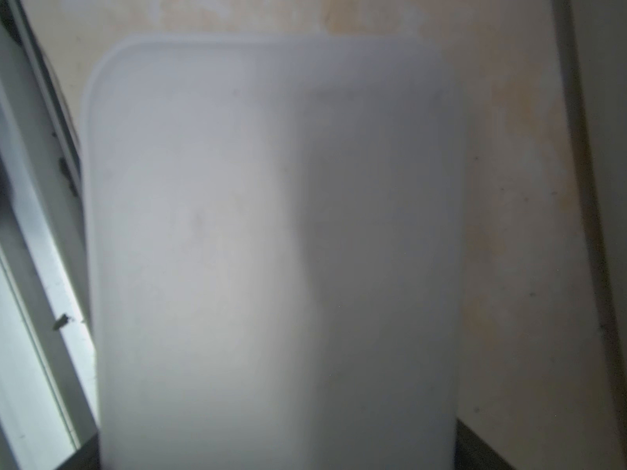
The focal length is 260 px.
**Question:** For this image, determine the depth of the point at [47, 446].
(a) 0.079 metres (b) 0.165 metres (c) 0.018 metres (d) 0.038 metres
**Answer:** a

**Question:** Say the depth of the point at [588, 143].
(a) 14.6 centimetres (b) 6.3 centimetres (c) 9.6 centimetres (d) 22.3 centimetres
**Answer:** c

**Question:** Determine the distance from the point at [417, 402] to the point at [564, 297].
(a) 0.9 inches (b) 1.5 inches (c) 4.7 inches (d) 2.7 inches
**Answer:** d

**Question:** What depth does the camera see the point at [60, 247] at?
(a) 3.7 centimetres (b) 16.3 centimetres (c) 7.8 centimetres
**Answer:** c

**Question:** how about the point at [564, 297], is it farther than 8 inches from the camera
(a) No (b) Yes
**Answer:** a

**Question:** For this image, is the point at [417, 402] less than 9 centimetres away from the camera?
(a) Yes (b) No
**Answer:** a

